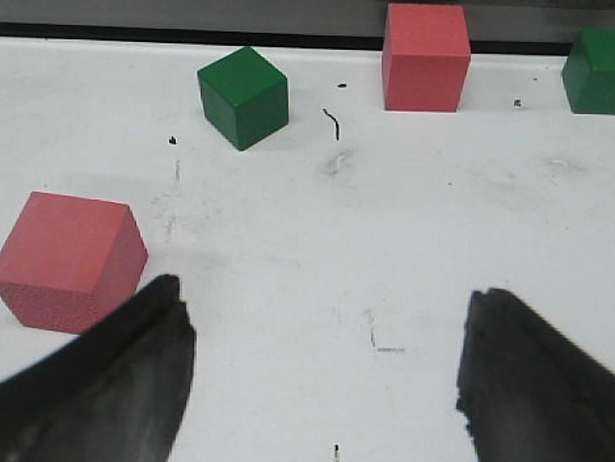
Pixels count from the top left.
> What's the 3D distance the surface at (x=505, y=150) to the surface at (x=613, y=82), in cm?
Roughly 9.6 centimetres.
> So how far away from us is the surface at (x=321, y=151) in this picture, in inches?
Maybe 19.1 inches.
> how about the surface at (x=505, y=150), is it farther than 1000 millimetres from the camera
No.
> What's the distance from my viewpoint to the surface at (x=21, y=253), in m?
The camera is 0.366 metres from the surface at (x=21, y=253).
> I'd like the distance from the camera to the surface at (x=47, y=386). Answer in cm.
Depth: 8.0 centimetres.
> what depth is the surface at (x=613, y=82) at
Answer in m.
0.476 metres.
